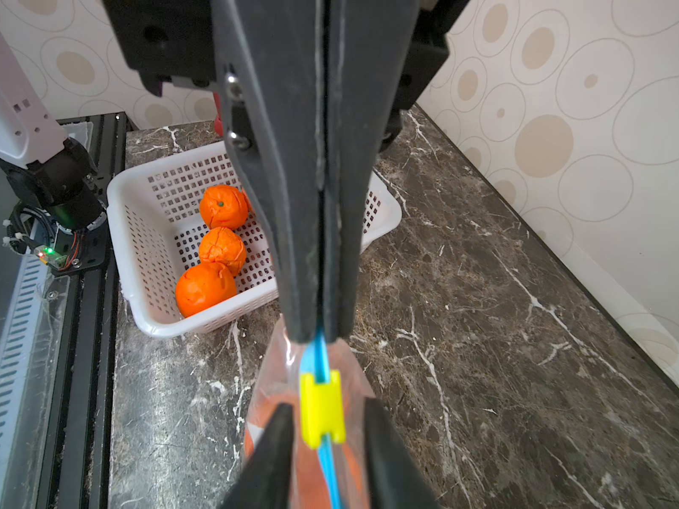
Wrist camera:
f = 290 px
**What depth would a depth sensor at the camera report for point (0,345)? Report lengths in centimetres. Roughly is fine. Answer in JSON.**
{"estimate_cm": 34}

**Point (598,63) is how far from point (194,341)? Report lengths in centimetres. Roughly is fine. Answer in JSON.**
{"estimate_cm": 71}

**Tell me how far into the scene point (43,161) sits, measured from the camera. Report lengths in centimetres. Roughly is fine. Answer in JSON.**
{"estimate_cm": 34}

